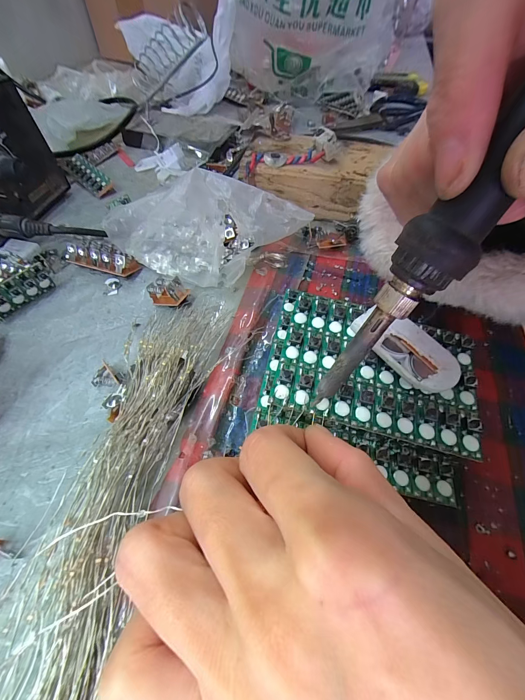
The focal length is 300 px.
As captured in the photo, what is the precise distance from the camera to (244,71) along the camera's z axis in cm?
42.9

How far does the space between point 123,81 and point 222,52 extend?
0.432ft

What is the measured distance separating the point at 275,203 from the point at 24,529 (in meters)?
0.227

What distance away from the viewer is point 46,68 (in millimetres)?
479

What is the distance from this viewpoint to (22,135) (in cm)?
23.2

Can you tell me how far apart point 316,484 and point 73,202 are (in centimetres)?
32.1

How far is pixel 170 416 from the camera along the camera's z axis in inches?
5.89

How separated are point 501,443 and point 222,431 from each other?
0.494ft

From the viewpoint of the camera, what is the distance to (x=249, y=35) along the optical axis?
0.377 m

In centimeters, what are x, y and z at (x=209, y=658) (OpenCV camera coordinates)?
(-1.1, 6.4, 6.3)

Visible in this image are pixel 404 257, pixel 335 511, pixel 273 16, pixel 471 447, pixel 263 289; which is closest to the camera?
pixel 335 511

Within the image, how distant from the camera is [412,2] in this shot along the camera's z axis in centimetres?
68.3

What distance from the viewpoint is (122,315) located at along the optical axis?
0.203 metres

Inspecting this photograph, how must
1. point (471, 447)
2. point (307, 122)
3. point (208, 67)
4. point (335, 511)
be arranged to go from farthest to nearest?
1. point (307, 122)
2. point (208, 67)
3. point (471, 447)
4. point (335, 511)

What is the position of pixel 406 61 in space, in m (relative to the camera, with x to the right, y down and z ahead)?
(0.337, -0.673, 0.705)

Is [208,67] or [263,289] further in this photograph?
[208,67]

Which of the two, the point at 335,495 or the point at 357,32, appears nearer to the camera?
the point at 335,495

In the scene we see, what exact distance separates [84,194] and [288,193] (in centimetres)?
19.0

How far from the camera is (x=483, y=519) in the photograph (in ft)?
0.462

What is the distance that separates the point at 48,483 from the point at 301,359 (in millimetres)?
133

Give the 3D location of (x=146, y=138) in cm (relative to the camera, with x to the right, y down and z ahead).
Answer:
(-12.8, -23.4, 33.3)

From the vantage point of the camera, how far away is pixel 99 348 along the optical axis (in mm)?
187

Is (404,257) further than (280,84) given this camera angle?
No
